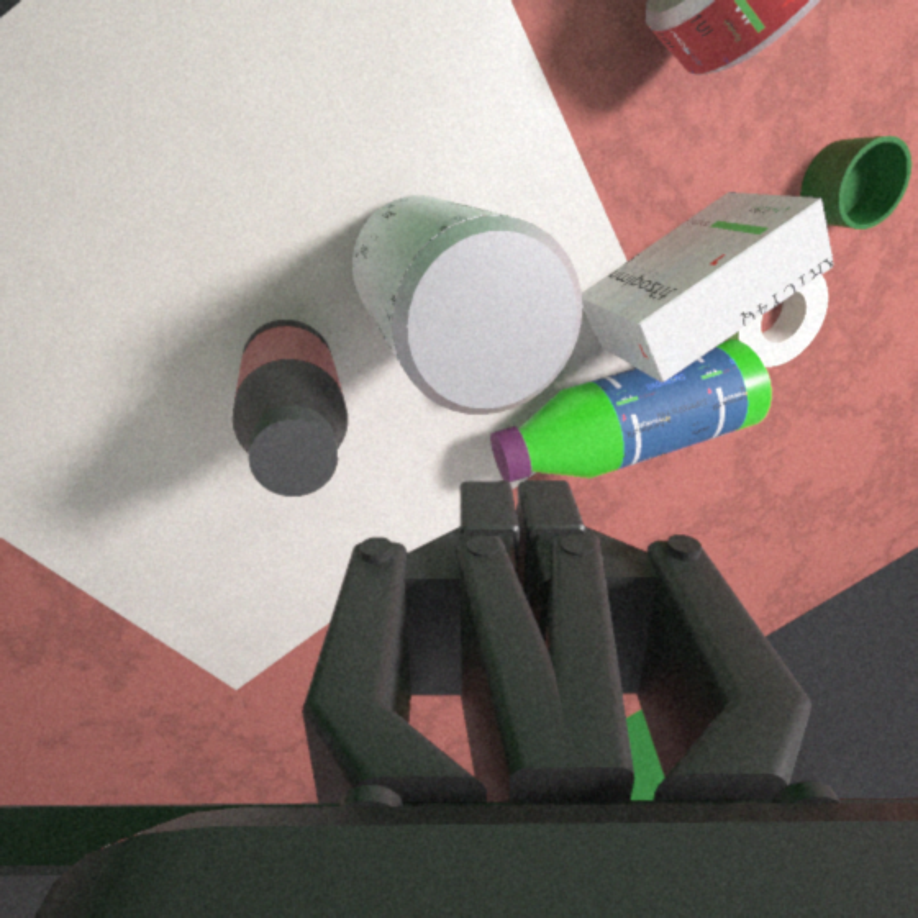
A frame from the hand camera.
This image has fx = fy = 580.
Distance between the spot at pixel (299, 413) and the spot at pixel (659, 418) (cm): 19.8 centimeters
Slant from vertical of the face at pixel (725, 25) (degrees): 29°
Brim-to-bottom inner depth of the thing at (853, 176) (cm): 2.3 centimeters
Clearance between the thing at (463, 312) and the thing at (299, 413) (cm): 2.7 centimeters
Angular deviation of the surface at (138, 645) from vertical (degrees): 90°
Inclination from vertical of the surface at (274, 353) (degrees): 0°
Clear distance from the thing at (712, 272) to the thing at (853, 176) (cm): 4.0 centimeters
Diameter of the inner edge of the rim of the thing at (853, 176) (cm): 4.0 centimeters
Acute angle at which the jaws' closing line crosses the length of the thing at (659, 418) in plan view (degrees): 11°
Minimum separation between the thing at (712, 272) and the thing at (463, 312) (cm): 5.9 centimeters
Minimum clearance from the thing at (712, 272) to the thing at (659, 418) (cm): 0.9 centimeters
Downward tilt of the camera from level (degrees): 59°
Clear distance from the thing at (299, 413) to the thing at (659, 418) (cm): 9.0 centimeters
